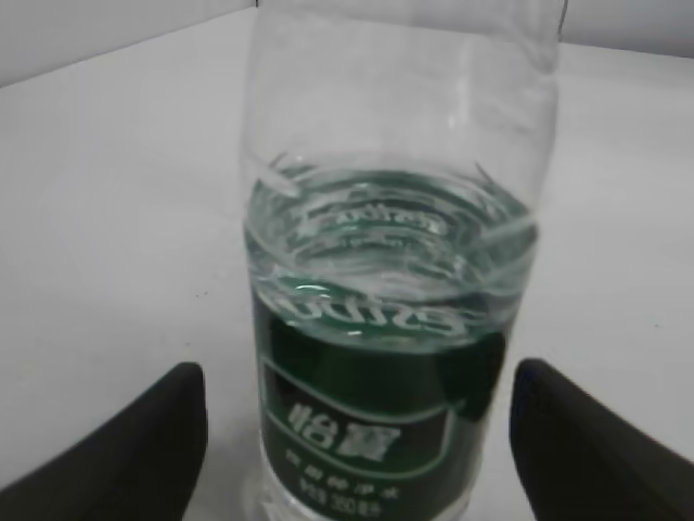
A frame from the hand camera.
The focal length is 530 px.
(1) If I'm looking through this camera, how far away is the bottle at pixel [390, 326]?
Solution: About 9.3 centimetres.
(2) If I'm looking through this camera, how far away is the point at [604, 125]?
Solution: About 40.3 centimetres.
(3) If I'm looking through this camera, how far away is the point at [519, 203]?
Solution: About 30.0 centimetres.
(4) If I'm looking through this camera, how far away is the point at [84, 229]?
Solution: About 26.0 centimetres.
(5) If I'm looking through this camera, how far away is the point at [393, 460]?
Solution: About 10.7 centimetres.
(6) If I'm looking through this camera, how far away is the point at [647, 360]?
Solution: About 20.1 centimetres.
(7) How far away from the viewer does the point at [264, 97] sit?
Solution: About 43.0 centimetres.
